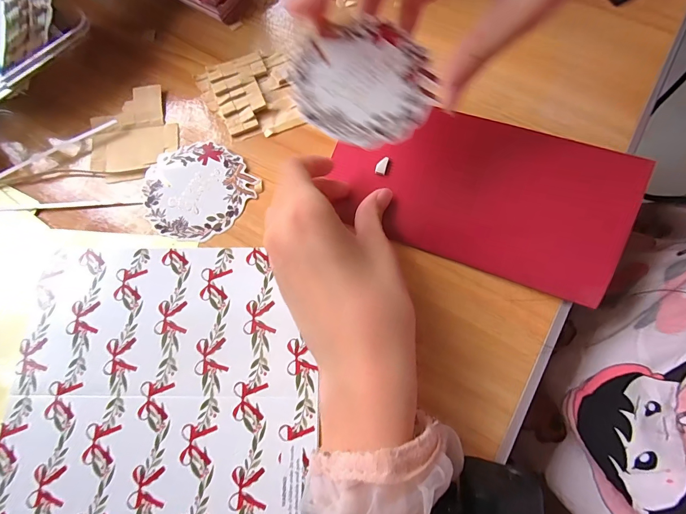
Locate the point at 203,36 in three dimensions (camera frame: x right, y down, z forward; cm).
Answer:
(-10.8, -17.1, 27.0)

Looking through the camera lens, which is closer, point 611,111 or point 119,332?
point 119,332

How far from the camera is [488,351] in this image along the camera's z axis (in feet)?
0.637

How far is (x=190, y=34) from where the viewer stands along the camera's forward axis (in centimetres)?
27.1

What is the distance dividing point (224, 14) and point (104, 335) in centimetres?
24.3

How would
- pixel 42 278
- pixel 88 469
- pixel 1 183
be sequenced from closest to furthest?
pixel 88 469
pixel 42 278
pixel 1 183

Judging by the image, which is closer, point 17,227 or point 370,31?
point 370,31

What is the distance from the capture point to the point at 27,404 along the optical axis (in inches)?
7.63

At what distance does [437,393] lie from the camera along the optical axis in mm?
189

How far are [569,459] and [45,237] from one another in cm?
35.5

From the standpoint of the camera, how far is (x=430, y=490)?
12.1cm

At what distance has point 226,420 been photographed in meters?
0.188

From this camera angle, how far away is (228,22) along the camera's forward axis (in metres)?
0.274

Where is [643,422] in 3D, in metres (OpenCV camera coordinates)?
(0.147, 0.081, 0.171)

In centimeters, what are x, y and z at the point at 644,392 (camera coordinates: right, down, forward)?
(15.4, 6.9, 17.8)

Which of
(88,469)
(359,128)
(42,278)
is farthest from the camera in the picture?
(42,278)

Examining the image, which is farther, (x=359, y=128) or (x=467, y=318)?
(x=467, y=318)

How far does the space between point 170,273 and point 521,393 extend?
0.212m

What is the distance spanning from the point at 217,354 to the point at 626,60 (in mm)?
336

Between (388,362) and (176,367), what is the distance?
0.418 feet

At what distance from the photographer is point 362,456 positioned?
0.121 m

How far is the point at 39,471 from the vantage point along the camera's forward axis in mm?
183

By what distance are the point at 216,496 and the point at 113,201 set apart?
0.615 feet
